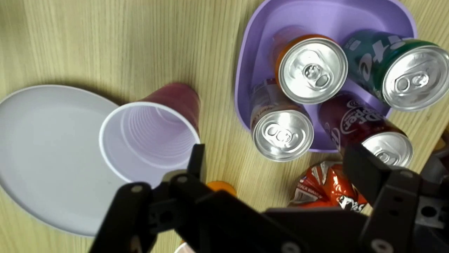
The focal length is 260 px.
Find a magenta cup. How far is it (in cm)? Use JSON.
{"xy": [148, 130], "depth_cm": 29.1}
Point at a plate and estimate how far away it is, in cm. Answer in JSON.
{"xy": [58, 179], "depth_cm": 39.9}
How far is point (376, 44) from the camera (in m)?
0.229
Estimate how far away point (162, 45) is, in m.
0.309
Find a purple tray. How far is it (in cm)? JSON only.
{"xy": [331, 18], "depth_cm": 28.6}
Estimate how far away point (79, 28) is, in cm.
30.7
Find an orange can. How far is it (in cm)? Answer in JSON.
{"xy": [309, 60], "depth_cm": 20.3}
